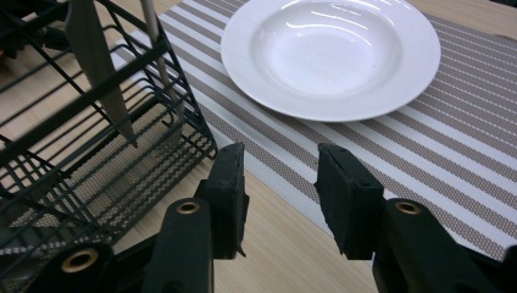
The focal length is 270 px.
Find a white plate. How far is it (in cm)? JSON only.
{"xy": [333, 60], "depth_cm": 28.4}
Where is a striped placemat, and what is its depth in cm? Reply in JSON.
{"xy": [437, 149], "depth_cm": 22.9}
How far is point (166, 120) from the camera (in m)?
0.267
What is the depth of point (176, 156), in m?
0.242
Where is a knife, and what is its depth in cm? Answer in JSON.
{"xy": [83, 28], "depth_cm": 16.1}
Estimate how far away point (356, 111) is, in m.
0.216
